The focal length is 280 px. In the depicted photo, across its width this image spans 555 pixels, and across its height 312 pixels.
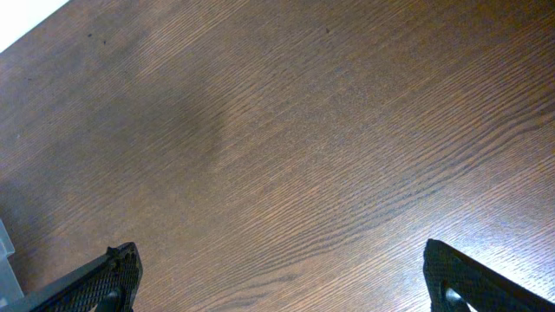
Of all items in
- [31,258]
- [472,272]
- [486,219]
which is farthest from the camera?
[31,258]

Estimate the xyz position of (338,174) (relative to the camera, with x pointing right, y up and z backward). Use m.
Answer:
(0.063, -0.020, -0.280)

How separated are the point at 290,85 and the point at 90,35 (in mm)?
259

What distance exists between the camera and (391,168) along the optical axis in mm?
273

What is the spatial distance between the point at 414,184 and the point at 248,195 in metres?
0.164

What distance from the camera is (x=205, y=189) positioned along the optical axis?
30.1 cm

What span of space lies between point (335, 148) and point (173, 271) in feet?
0.704

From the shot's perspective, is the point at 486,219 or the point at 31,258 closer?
the point at 486,219

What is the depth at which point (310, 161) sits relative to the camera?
28.6 centimetres

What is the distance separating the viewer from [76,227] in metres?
0.322

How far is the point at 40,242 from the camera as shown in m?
0.328

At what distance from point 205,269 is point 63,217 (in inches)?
7.24

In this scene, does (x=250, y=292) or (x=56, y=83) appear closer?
(x=250, y=292)

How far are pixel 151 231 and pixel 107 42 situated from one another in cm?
23.4

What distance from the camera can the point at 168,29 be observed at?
32.6 centimetres

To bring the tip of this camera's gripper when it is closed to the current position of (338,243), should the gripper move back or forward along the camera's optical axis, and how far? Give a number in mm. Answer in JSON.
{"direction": "forward", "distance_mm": 180}

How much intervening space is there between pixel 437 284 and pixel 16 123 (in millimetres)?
462

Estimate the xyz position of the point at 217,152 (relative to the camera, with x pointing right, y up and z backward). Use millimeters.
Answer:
(-62, 2, -303)

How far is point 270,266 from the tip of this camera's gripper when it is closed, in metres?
0.203

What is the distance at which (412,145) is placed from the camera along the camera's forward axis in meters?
0.272

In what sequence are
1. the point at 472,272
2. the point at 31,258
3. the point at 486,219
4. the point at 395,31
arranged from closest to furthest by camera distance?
1. the point at 472,272
2. the point at 486,219
3. the point at 395,31
4. the point at 31,258

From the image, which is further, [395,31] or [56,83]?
[56,83]

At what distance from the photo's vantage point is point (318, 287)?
27.4 cm

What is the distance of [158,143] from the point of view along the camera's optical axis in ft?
1.032

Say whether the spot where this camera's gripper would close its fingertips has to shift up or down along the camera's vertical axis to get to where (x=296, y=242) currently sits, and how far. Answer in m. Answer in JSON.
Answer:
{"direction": "down", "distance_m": 0.052}

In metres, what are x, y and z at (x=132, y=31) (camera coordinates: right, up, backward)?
(-0.171, 0.147, -0.333)

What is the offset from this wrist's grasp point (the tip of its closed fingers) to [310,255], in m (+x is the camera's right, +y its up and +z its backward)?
(0.035, -0.064, -0.183)
